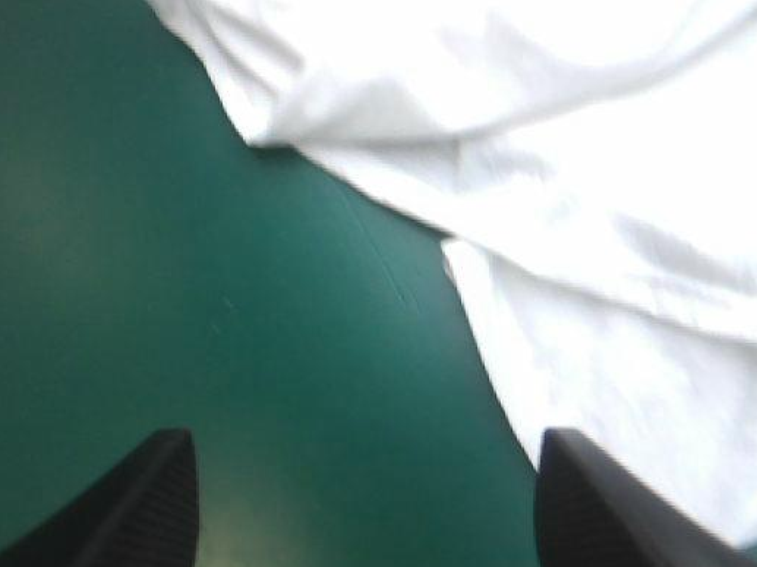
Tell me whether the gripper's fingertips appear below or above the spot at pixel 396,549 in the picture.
Above
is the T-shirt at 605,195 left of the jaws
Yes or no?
No
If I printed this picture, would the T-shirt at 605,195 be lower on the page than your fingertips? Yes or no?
No
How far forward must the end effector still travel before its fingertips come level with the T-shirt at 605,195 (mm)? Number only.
207
